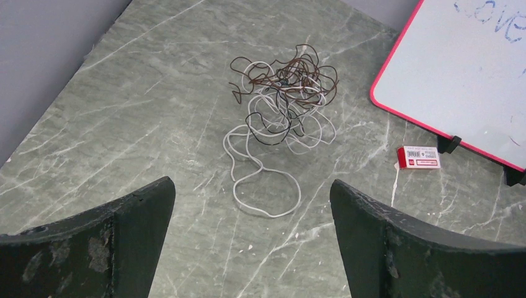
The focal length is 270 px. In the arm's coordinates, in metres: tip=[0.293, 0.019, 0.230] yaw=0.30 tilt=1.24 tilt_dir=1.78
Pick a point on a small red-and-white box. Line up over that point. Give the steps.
Small red-and-white box: at (417, 158)
Spot straight below the gripper: (214, 218)
Offset right in the picture ≈ 0.322 m
Offset up in the picture ≈ 0.107 m
Picture right, in the arm's axes = (cos(yaw), sin(yaw)) = (cos(0.30), sin(0.30)) = (0.955, 0.296)
Picture up, in the arm's axes = (-sin(yaw), cos(yaw)) = (-0.296, 0.955)
Move = offset right × picture right + offset up × picture up = 0.322 × (0.955, 0.296) + 0.107 × (-0.296, 0.955) = (0.276, 0.197) m
New position = tip + move = (0.293, 0.019) + (0.276, 0.197) = (0.569, 0.216) m
Length of the move = √(0.276² + 0.197²) = 0.339 m
Lined up before the move (within 0.02 m)? 0.339 ≥ 0.02, so no
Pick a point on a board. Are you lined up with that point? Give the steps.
Board: at (450, 83)
Spot straight below the gripper: (214, 218)
Offset right in the picture ≈ 0.356 m
Offset up in the picture ≈ 0.219 m
Picture right, in the arm's axes = (cos(yaw), sin(yaw)) = (cos(0.30), sin(0.30)) = (0.955, 0.296)
Picture up, in the arm's axes = (-sin(yaw), cos(yaw)) = (-0.296, 0.955)
Move = offset right × picture right + offset up × picture up = 0.356 × (0.955, 0.296) + 0.219 × (-0.296, 0.955) = (0.275, 0.315) m
New position = tip + move = (0.293, 0.019) + (0.275, 0.315) = (0.568, 0.334) m
Length of the move = √(0.275² + 0.315²) = 0.418 m
Lined up (within 0.02 m)? 0.418 ≥ 0.02, so no
